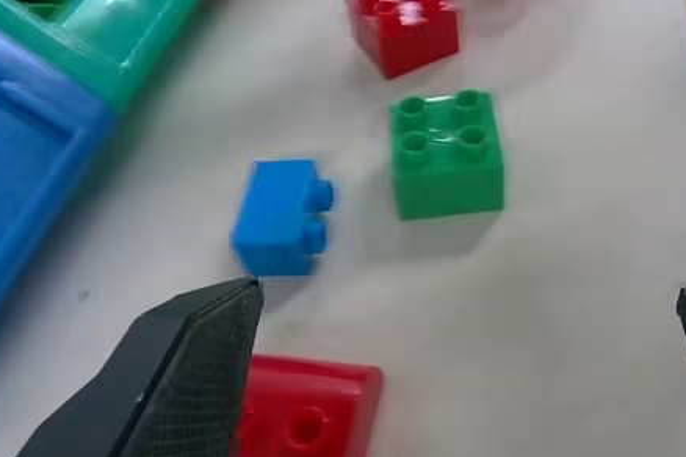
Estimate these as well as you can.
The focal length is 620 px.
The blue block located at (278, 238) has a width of 0.9 inches.
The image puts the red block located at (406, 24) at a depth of 8.5 inches.
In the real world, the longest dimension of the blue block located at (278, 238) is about 1.4 inches.
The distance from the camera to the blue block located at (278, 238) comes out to 6.6 inches.
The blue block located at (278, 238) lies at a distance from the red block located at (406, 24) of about 3.8 inches.
